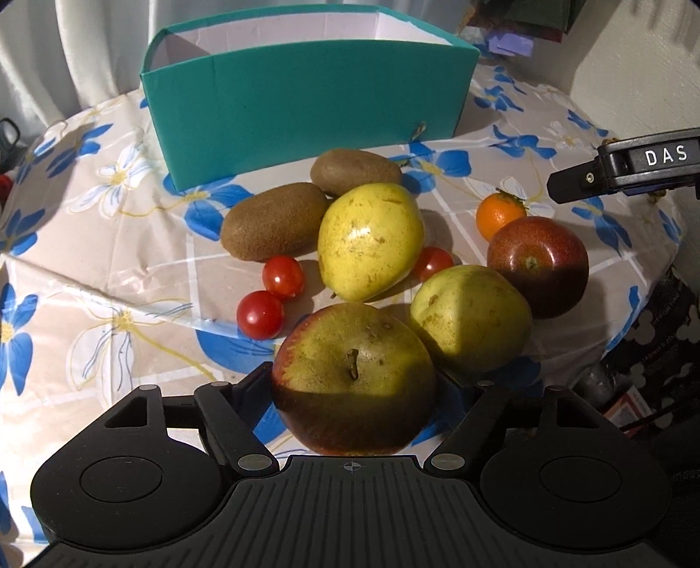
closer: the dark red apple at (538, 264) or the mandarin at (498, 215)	dark red apple
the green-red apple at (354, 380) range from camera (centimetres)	11
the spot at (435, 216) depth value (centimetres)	25
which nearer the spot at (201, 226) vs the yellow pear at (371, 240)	yellow pear at (371, 240)
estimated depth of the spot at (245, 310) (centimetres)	17
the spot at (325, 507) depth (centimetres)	5
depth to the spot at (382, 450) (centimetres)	11
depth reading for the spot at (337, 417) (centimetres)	11
